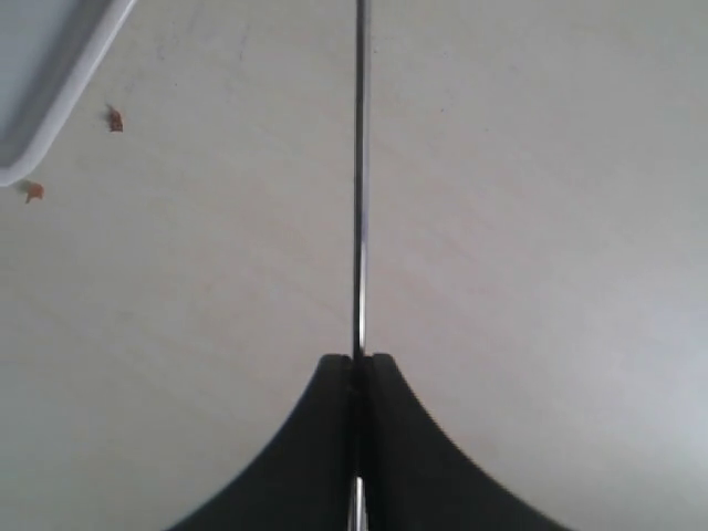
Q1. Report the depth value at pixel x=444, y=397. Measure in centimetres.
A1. 27.7

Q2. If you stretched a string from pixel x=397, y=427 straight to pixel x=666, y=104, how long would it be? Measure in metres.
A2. 0.217

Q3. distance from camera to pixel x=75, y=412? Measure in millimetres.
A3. 267

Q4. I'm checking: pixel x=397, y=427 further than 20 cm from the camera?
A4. no

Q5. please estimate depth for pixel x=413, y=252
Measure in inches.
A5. 9.9

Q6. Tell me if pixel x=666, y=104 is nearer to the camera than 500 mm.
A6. yes

